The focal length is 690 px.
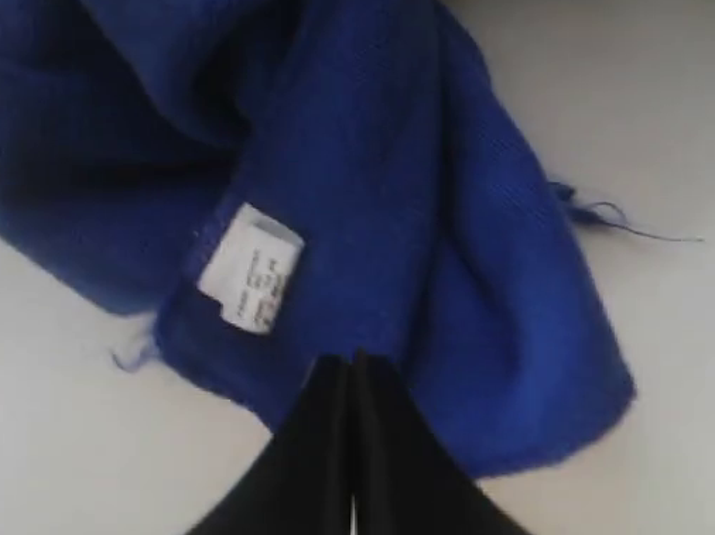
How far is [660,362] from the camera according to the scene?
21.8 centimetres

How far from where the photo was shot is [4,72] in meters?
0.150

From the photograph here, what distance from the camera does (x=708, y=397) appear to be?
21.9 cm

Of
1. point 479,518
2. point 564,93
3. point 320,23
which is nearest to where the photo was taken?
point 479,518

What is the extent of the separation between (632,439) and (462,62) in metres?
0.127

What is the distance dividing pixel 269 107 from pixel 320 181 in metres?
0.022

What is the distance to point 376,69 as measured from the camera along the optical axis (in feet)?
0.536

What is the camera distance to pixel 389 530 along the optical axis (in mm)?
71

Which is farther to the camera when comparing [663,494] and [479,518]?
[663,494]

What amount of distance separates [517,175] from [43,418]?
0.172m

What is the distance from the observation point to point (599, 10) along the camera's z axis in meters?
0.202

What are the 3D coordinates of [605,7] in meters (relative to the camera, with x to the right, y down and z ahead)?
(0.072, -0.076, 0.202)

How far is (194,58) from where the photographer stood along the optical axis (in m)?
0.146

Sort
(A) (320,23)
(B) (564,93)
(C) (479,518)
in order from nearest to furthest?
1. (C) (479,518)
2. (A) (320,23)
3. (B) (564,93)

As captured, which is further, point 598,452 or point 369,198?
point 598,452

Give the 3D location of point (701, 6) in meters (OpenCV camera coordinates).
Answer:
(0.099, -0.076, 0.200)

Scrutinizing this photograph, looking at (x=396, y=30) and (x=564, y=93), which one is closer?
(x=396, y=30)

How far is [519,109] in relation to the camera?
0.209 metres

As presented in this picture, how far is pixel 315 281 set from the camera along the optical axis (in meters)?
0.180

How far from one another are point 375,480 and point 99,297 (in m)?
0.124

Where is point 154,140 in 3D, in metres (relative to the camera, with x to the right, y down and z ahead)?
(-0.052, -0.033, 0.177)

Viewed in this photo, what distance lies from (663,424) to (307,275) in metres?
0.123

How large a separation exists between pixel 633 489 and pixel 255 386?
12.5 cm
